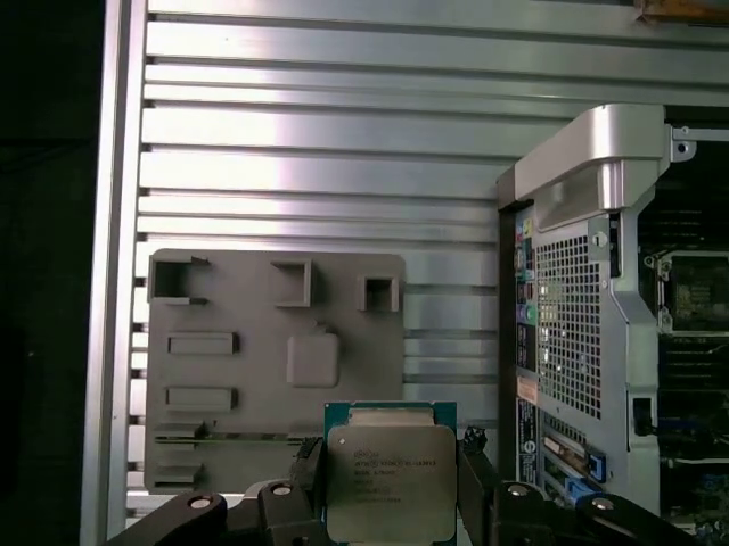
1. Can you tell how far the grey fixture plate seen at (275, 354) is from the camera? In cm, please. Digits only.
38.7
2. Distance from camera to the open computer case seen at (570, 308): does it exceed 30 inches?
No
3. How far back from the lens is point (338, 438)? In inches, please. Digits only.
5.9
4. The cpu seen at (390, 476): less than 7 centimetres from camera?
No
